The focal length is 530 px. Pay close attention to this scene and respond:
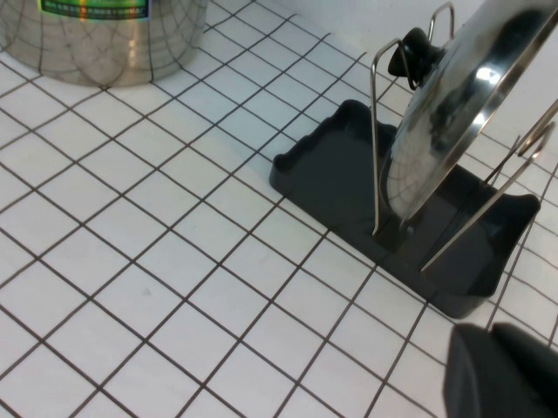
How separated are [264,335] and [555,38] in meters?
0.399

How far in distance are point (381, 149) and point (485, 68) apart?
9.29 inches

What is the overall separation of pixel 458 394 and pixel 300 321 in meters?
0.284

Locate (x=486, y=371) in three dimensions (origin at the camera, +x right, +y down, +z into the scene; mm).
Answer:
(36, 26, 93)

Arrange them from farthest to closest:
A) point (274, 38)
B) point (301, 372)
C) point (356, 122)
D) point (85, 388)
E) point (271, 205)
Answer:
point (274, 38) → point (356, 122) → point (271, 205) → point (301, 372) → point (85, 388)

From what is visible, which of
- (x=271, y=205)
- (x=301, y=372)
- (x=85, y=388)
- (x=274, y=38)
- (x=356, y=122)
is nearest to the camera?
(x=85, y=388)

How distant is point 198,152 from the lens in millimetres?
467

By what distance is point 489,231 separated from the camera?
485 millimetres

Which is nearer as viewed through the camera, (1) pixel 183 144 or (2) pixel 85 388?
(2) pixel 85 388

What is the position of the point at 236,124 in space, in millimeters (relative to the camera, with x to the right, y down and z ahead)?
(-38, -90, 500)

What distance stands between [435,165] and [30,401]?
0.921 feet

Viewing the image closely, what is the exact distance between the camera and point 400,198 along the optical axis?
355 millimetres

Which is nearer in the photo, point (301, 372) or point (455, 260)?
point (301, 372)

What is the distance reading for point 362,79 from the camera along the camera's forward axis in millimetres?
591

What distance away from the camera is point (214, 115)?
501mm

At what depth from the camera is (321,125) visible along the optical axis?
503 millimetres

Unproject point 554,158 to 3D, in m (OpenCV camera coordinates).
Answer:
(0.300, -0.067, 0.576)

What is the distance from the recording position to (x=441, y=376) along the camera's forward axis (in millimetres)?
388

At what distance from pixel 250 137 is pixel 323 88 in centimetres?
12.1

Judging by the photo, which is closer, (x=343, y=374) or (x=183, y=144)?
(x=343, y=374)

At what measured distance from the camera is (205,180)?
449mm

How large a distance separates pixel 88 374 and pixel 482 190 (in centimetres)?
37.0

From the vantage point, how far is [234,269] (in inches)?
15.86
